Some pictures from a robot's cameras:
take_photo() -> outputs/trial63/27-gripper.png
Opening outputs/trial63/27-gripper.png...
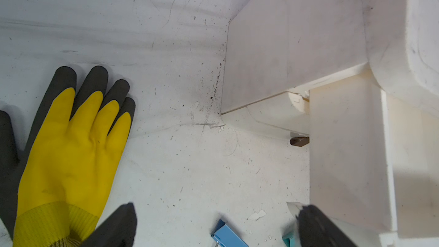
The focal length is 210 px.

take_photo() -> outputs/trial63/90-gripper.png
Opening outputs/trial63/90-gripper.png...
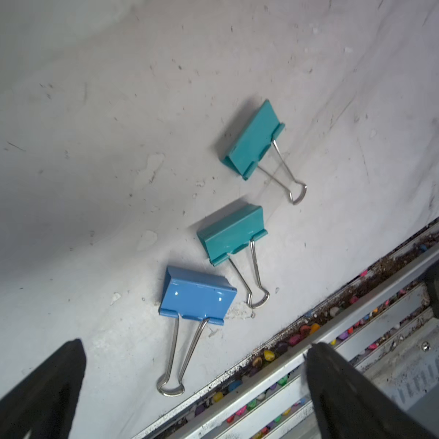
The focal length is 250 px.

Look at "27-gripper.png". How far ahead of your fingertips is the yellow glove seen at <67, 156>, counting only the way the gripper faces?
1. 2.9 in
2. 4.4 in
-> 2
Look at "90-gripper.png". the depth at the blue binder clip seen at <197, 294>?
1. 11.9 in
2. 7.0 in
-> 2
